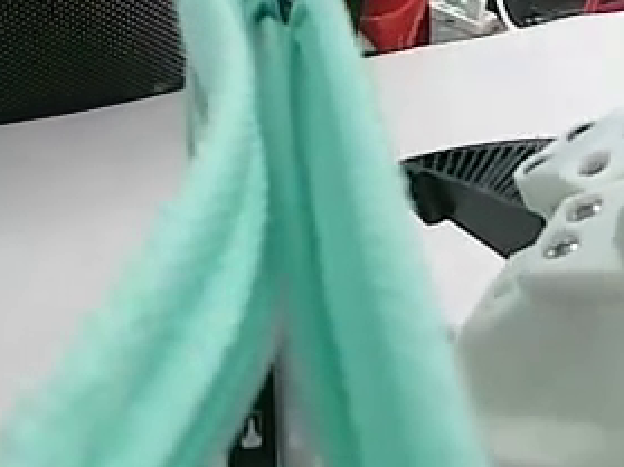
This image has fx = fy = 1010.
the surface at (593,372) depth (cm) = 15.1
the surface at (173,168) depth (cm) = 42.1
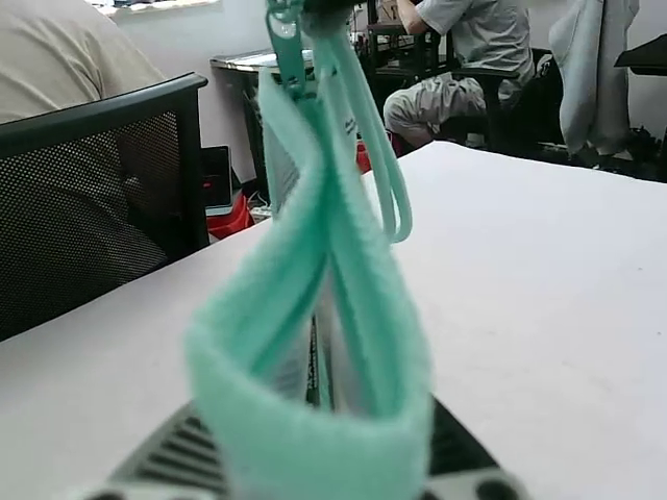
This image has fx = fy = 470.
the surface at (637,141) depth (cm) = 153.3
